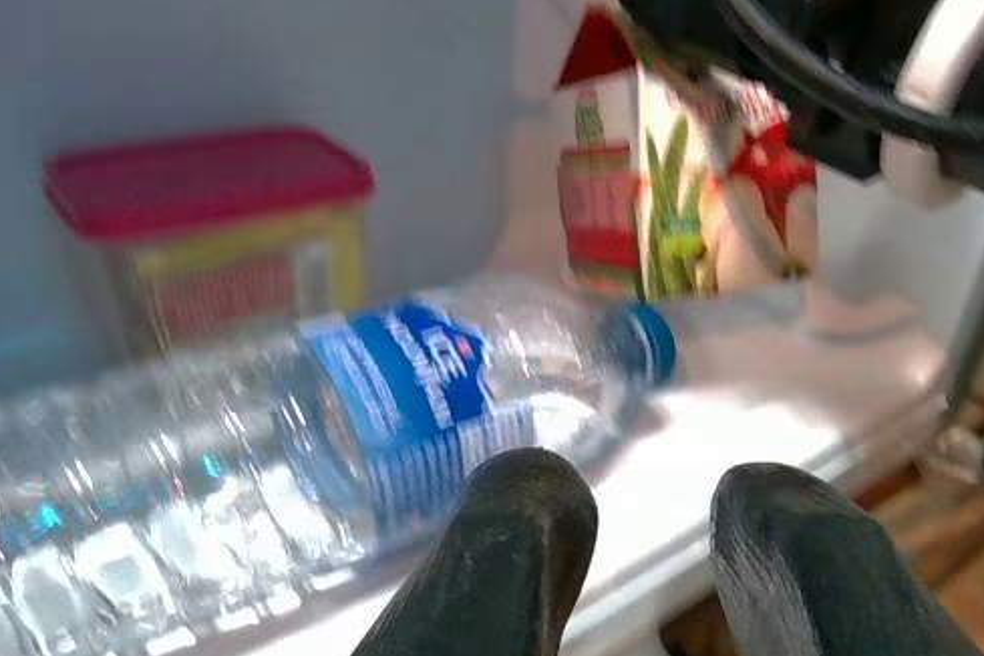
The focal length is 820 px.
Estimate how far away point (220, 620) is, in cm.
17.9
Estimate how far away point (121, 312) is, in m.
0.241
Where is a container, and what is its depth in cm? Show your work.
Position in the image: (214, 236)
Endpoints: (76, 258), (363, 221)
Size in the image = sqrt((363 - 76)^2 + (258 - 221)^2) = 289 px
Physical size ≈ 8.5 cm
Depth = focal length * physical size / size in the image = 820 * 8.5 / 289 = 24.1 cm
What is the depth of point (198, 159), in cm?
26.2
